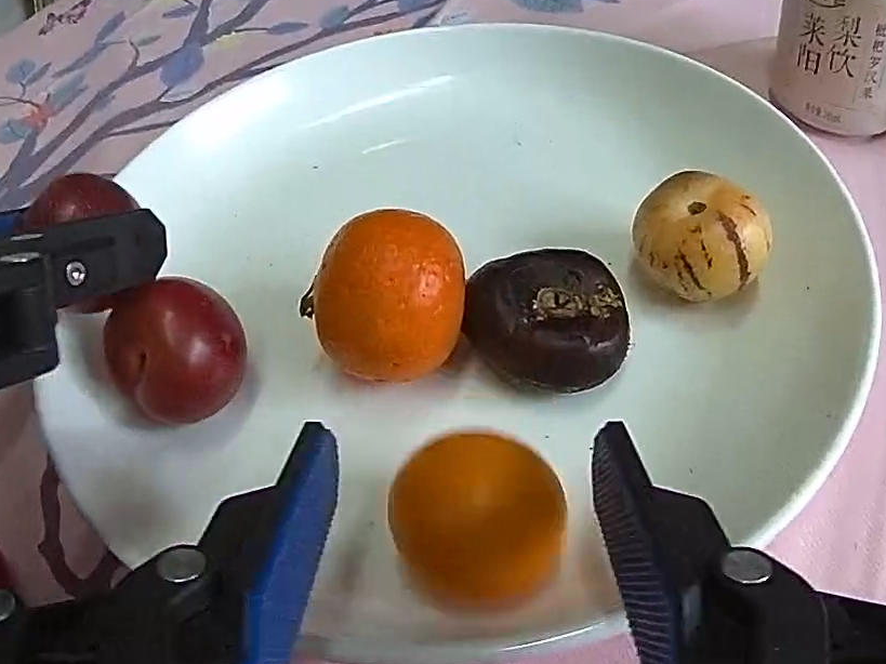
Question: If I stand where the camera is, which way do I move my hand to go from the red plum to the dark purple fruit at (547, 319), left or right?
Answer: right

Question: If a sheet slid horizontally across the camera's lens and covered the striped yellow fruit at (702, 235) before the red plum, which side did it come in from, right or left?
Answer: right

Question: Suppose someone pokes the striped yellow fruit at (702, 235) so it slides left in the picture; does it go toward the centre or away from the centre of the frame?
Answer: toward the centre

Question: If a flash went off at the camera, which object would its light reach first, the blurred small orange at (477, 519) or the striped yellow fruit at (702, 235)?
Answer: the blurred small orange

